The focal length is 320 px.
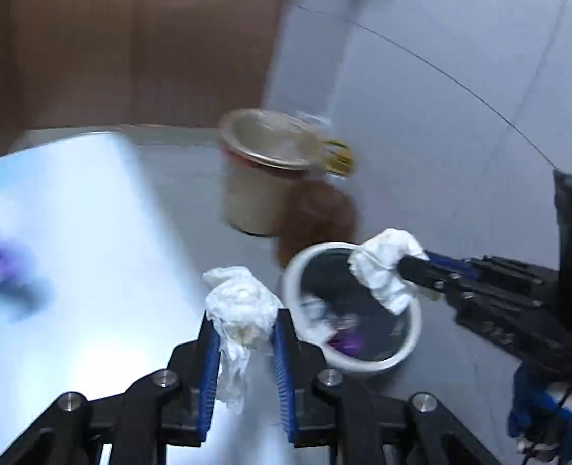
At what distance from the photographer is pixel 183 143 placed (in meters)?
1.07

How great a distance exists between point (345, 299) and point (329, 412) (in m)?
0.58

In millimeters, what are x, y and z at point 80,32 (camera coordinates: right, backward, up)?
(-596, -652, 614)

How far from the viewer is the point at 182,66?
0.85 meters

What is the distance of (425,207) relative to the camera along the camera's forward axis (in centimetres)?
55.1

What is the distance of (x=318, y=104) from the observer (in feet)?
2.96

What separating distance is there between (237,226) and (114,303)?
0.68 m

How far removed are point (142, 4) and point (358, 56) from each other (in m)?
0.63

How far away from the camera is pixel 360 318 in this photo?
24.54 inches

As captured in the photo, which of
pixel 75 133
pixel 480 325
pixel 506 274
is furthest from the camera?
pixel 75 133

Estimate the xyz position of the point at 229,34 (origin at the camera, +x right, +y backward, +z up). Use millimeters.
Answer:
(-156, -818, 610)

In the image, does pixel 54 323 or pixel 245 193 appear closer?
pixel 54 323

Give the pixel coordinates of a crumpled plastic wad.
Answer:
(239, 305)

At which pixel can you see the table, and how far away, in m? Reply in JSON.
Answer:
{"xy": [109, 279], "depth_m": 0.193}

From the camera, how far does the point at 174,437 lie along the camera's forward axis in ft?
0.20

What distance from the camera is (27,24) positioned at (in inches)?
21.65

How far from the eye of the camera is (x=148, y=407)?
6.0 centimetres

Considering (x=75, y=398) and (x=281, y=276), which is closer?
(x=75, y=398)

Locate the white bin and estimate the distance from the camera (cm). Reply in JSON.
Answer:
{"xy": [355, 300], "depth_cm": 62.3}

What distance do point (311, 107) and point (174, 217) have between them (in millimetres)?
520
